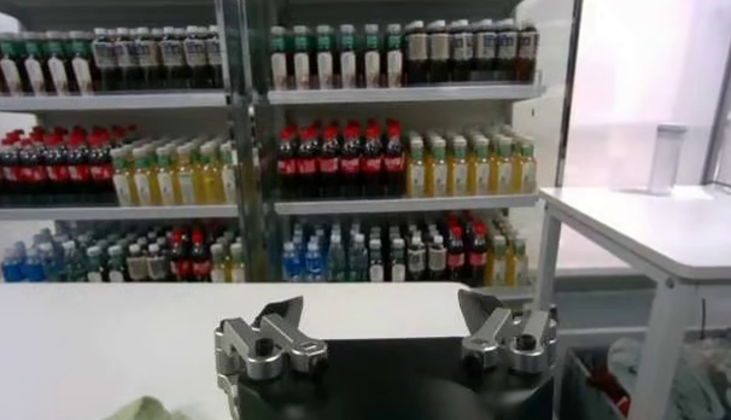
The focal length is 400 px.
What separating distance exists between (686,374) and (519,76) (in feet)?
3.297

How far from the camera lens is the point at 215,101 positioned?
125.1 cm

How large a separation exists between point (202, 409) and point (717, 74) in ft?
7.759

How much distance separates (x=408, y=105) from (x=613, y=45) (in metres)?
0.968

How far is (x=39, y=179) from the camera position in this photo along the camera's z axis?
1322 mm

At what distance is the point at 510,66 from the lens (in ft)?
4.181

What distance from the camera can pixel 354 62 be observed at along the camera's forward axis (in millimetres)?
1262

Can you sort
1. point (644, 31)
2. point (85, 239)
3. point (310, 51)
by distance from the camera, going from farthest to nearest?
point (644, 31), point (85, 239), point (310, 51)

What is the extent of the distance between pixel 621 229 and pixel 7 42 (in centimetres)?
178.8

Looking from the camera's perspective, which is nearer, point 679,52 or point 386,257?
point 386,257

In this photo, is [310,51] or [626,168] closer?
[310,51]

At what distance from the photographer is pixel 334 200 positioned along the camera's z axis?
1.323 metres

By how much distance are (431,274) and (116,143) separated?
1.167m

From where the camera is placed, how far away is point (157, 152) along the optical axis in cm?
130.9

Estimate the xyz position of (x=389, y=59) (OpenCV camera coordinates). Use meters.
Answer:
(0.074, -0.471, 1.260)

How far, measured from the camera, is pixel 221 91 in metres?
1.268

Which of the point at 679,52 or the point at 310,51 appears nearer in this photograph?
the point at 310,51

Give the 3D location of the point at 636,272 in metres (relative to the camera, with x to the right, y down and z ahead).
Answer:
(1.377, 0.316, 1.988)

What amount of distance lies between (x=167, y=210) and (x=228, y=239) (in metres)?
0.231

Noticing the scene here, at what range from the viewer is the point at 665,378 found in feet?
2.318

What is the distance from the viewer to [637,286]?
2009mm

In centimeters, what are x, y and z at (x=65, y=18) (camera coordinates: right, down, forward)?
(-112.2, -71.4, 151.8)

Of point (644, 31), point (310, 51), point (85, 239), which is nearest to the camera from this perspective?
point (310, 51)
